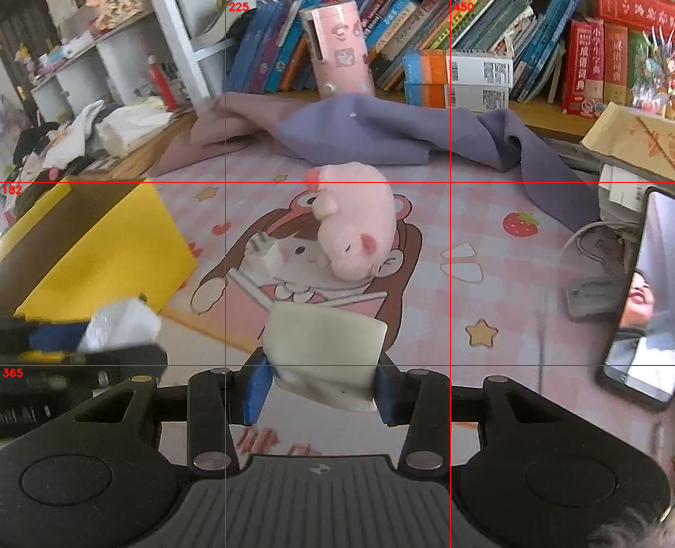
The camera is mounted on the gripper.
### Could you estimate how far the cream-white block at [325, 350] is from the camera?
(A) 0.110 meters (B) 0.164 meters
(A)

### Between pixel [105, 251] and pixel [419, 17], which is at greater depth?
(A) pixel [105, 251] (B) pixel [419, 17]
(B)

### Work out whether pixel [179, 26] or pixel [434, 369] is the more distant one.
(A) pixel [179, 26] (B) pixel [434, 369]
(A)

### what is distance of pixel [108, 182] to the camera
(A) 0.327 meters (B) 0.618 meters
(A)

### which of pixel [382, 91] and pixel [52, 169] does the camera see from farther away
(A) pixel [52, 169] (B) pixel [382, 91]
(A)

